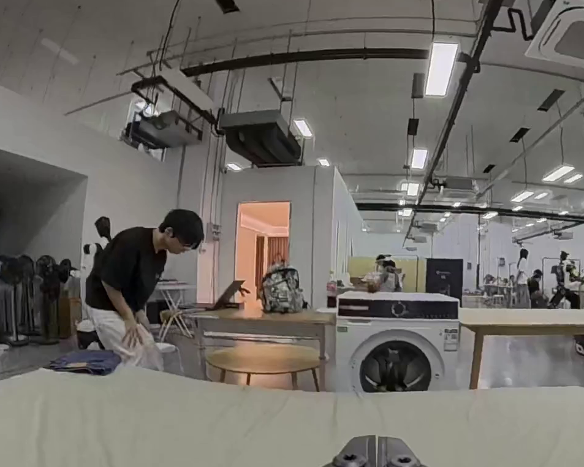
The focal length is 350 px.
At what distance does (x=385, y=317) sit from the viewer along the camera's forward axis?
1.531 meters

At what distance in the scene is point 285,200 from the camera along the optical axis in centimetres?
708.9

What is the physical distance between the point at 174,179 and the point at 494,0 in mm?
6158

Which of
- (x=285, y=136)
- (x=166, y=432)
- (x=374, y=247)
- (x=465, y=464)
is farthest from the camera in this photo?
(x=374, y=247)

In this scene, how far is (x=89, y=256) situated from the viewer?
12.287 feet

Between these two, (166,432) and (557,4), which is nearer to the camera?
(166,432)

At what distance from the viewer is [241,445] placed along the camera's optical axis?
680 mm

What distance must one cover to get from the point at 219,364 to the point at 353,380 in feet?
2.631

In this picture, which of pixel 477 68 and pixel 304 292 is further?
pixel 304 292

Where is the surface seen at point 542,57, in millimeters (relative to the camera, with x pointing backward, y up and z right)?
(-2730, 1998, 2445)

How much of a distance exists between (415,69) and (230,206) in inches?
188.01

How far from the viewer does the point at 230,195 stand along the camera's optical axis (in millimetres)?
7378

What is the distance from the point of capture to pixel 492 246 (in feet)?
24.210

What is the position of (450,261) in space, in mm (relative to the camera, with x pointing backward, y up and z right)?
(-7661, -607, 3750)

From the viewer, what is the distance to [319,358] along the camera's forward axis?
6.167 ft

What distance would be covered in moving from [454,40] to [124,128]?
5674 millimetres

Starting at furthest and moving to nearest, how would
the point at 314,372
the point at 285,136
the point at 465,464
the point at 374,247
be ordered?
1. the point at 374,247
2. the point at 285,136
3. the point at 314,372
4. the point at 465,464

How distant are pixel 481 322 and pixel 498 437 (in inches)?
38.25

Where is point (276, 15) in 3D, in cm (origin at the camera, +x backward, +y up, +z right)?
(-544.8, 378.9, -46.7)

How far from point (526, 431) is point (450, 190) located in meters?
8.178

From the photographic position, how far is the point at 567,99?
598.7cm

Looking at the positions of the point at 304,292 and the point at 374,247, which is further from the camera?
the point at 374,247

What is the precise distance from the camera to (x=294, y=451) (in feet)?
2.123
